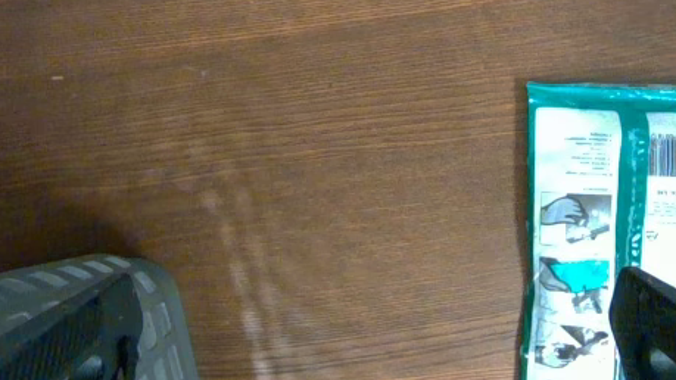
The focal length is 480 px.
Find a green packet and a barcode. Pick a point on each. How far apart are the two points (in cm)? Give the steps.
Green packet: pixel (623, 140), depth: about 34.6 cm
Barcode: pixel (673, 155), depth: about 34.4 cm
Difference across the image: about 3.8 cm
Depth difference = 34.6 - 34.4 = 0.2 cm
Distance = sqrt(difference across the image^2 + depth difference^2) = sqrt(3.8^2 + 0.2^2) = 3.8 cm
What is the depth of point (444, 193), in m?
0.371
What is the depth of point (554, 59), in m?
0.371
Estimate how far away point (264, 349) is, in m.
0.376
